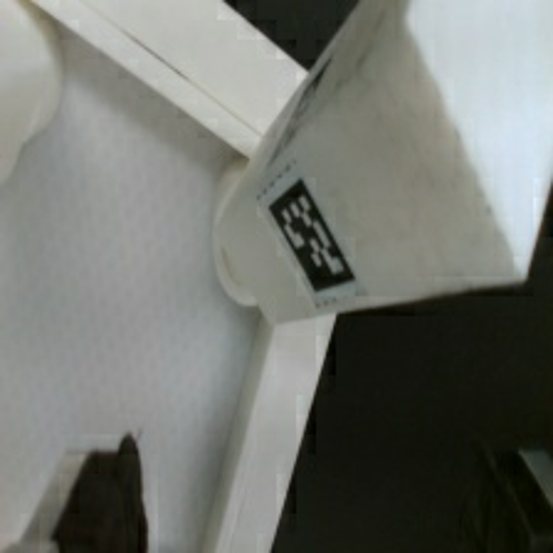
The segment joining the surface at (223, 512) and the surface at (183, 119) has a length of 11.2 cm.
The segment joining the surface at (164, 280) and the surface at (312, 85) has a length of 11.7 cm.
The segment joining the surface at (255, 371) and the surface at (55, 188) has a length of 10.4 cm.
